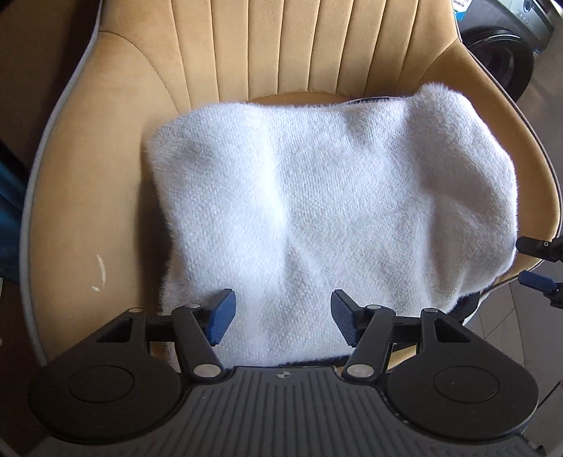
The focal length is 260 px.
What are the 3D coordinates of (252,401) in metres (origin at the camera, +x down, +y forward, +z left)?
(0.038, 0.050, 0.007)

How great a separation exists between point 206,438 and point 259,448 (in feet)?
0.035

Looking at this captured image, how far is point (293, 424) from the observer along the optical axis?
4.3 cm

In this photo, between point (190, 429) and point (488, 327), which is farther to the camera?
point (488, 327)

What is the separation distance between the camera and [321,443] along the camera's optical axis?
0.037 metres

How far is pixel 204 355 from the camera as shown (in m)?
0.067

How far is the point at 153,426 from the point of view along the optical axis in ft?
0.123

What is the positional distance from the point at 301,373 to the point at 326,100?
358mm

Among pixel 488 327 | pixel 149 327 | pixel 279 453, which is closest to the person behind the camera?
pixel 279 453

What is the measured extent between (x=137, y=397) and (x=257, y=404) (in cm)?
2.8

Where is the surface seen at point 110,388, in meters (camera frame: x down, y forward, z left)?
(0.039, 0.045, 0.042)

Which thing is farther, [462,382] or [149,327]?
[149,327]

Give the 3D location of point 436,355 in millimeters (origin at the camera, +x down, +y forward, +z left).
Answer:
(36, 60, -45)

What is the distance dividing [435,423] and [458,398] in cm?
1.0

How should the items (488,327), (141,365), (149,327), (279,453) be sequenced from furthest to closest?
(488,327) > (149,327) > (141,365) > (279,453)

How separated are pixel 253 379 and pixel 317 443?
0.025 metres

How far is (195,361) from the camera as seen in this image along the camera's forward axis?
0.064 meters

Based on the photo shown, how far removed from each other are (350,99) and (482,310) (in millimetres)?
948

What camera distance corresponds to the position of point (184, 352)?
68mm

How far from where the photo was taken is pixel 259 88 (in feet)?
1.026

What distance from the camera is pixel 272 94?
32.6 centimetres

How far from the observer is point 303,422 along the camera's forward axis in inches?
1.70
